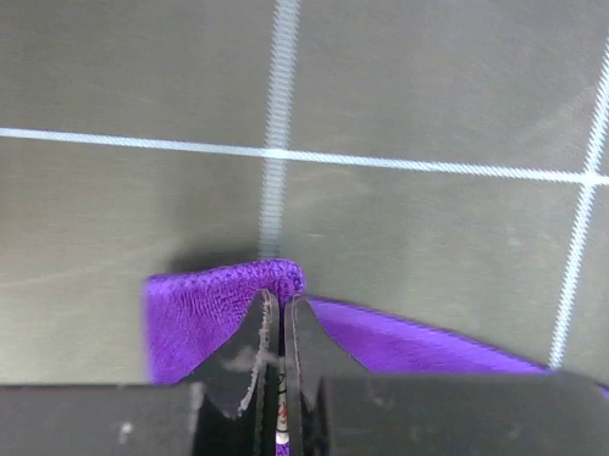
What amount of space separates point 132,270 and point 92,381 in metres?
0.05

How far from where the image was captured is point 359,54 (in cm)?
16.0

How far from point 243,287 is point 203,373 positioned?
71 millimetres

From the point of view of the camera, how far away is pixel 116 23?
158 mm

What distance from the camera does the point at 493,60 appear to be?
6.32 inches

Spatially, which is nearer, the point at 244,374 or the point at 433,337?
the point at 244,374

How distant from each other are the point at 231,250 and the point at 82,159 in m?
0.06

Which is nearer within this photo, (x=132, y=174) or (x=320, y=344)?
(x=320, y=344)

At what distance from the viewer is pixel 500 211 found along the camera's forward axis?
16.7 cm

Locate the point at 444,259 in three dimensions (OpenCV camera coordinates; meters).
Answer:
(0.049, 0.011, 0.169)

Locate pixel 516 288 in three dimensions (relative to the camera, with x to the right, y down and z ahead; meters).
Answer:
(0.075, 0.022, 0.171)

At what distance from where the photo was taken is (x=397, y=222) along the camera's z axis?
16.7 cm

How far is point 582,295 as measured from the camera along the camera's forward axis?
17.1 centimetres

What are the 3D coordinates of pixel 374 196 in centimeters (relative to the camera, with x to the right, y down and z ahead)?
(2.4, -1.1, 16.6)

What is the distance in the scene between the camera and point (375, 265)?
0.555 ft

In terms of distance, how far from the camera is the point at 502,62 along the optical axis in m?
0.16

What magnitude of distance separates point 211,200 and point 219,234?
1.2 cm

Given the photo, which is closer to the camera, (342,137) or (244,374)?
(244,374)

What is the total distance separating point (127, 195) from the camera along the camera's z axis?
0.542 ft

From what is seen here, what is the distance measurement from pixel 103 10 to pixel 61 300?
0.10 metres

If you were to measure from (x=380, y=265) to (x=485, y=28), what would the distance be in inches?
3.35
